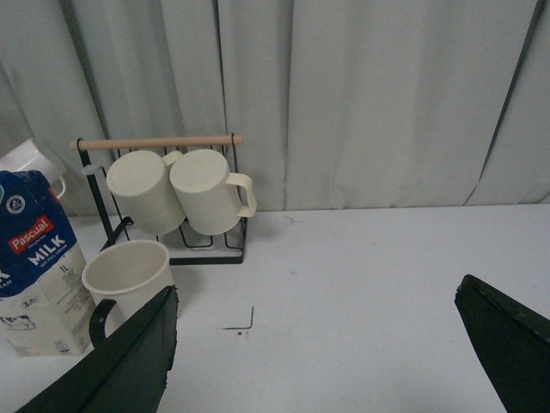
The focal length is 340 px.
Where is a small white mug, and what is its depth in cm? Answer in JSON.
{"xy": [129, 271], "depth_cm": 43.9}
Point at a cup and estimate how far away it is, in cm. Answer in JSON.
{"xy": [204, 185], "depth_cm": 42.2}
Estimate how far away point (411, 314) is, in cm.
43.3
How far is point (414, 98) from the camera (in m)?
0.518
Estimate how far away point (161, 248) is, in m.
0.414
